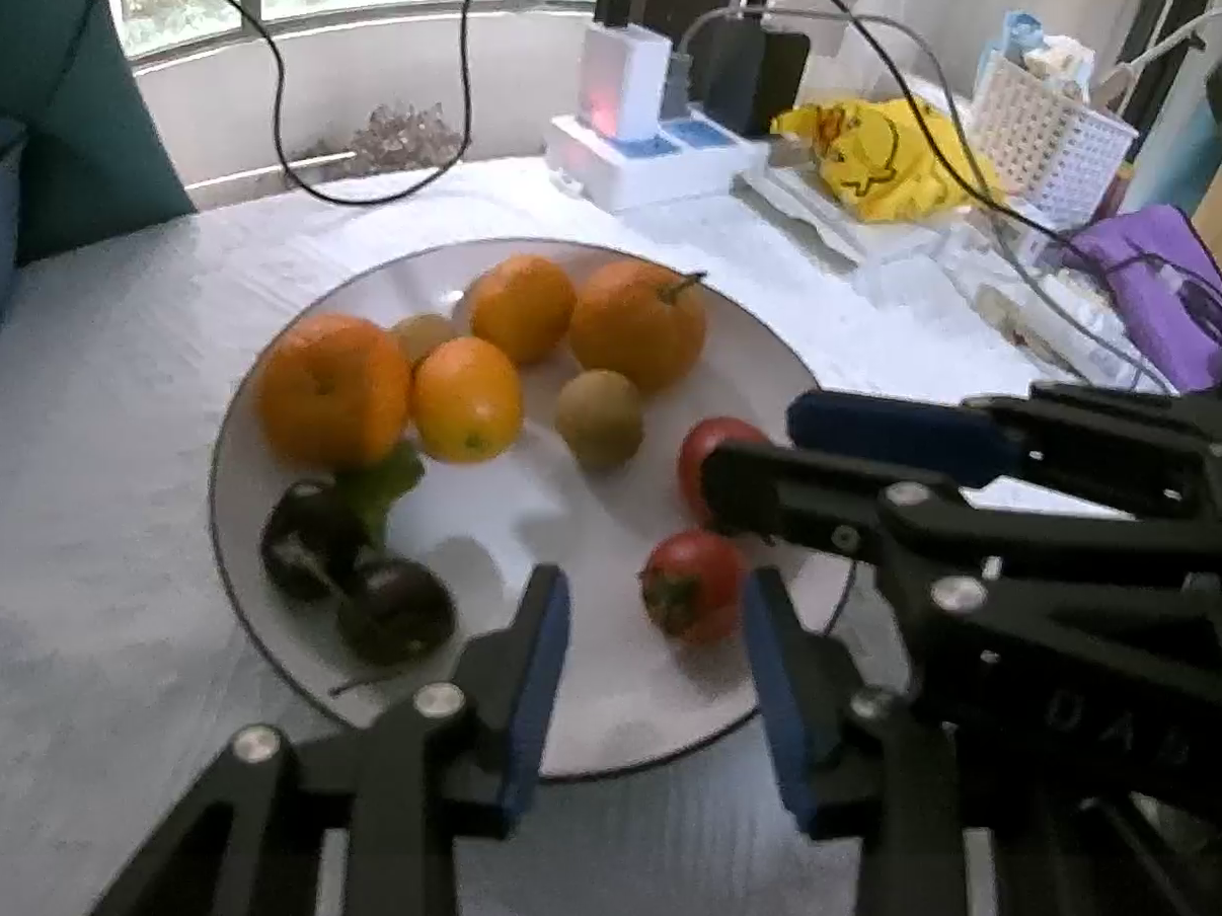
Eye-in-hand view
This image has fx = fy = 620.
the white plate at [640, 698] compared to the white basket, nearer: The white plate
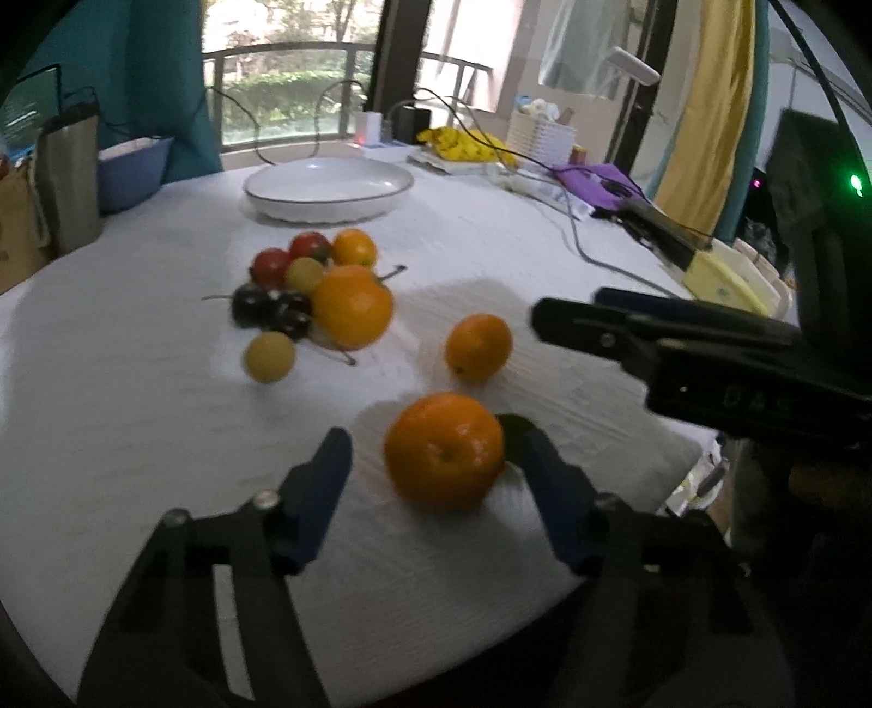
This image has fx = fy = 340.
the white basket compared to the white plate, nearer: The white plate
